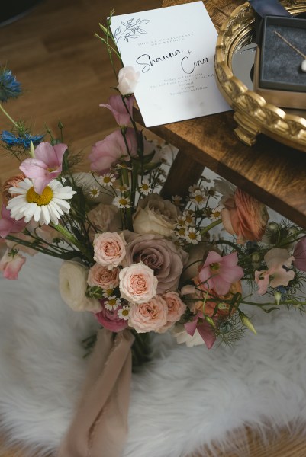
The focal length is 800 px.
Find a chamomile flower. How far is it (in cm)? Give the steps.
Pixel: (40, 202)
Opposite edges: (8, 204), (72, 197)
Size in pixels = √((72 - 8)² + (204 - 197)²) = 64 px
Physical size ≈ 6.0 cm
Distance from the camera = focal length · physical size / size in pixels = 800 · 6.0 / 64 = 75.0 cm
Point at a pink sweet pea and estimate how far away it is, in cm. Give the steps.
Pixel: (44, 164)
Opposite edges: (34, 190), (60, 143)
Size in pixels = √((60 - 34)² + (190 - 143)²) = 54 px
Physical size ≈ 5.0 cm
Distance from the camera = focal length · physical size / size in pixels = 800 · 5.0 / 54 = 74.1 cm
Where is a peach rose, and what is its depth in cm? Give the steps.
Pixel: (244, 217)
Opposite edges: (233, 194), (256, 240)
Size in pixels = √((256 - 233)² + (240 - 194)²) = 51 px
Physical size ≈ 5.1 cm
Distance from the camera = focal length · physical size / size in pixels = 800 · 5.1 / 51 = 80.0 cm
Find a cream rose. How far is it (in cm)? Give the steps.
Pixel: (76, 287)
Opposite edges: (65, 260), (86, 310)
Size in pixels = √((86 - 65)² + (310 - 260)²) = 54 px
Physical size ≈ 6.0 cm
Distance from the camera = focal length · physical size / size in pixels = 800 · 6.0 / 54 = 88.9 cm
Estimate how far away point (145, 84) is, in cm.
81.3
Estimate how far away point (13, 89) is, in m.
0.847
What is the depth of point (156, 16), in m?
0.869
